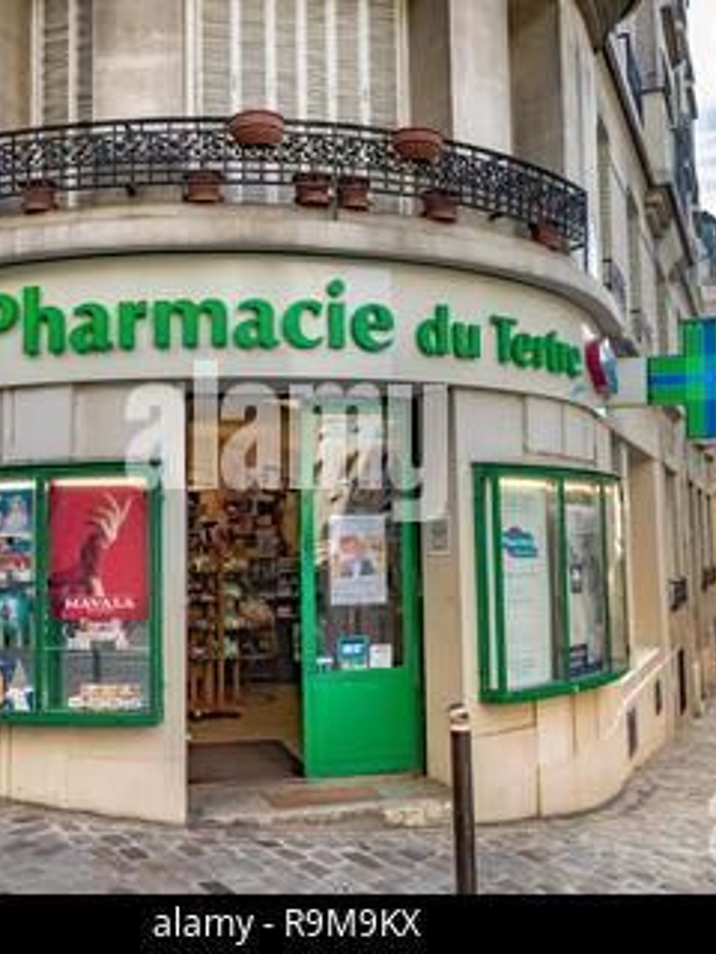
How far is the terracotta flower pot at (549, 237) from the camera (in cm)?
718.8
